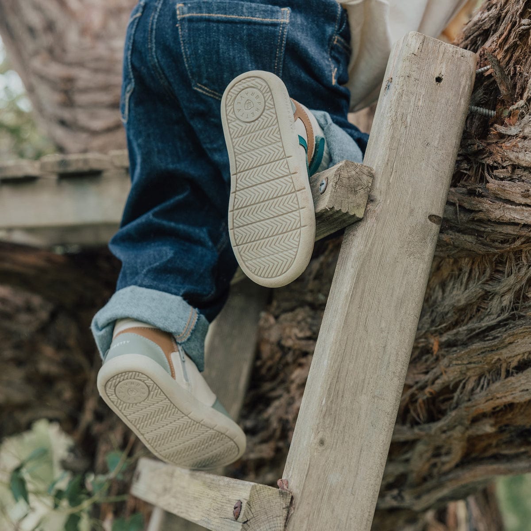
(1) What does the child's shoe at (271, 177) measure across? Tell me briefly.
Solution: The child's shoe at (271, 177) is approximately 72mm in width.
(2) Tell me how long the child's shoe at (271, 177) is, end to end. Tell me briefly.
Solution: The longest side of the child's shoe at (271, 177) is approximately 160mm.
